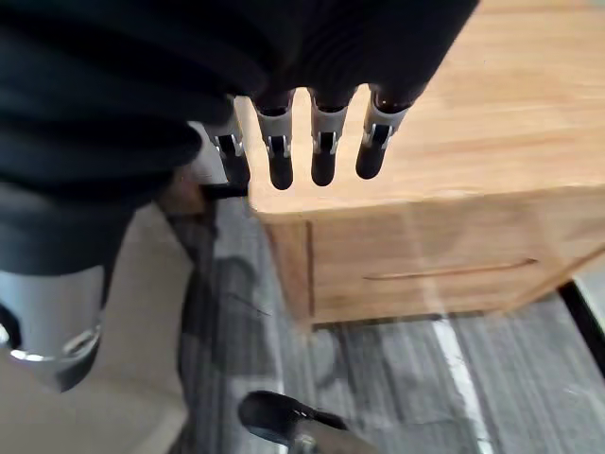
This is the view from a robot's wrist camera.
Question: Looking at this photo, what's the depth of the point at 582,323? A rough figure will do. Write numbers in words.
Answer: Sixty centimetres

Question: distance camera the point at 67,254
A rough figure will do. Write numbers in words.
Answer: Eight centimetres

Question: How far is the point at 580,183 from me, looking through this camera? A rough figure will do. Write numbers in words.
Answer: Twenty-five centimetres

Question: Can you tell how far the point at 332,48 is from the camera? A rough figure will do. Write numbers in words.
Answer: Seven centimetres

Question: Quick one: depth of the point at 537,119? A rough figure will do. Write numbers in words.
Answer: Twenty-seven centimetres

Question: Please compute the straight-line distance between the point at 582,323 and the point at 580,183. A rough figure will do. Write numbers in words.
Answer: Fifty-four centimetres

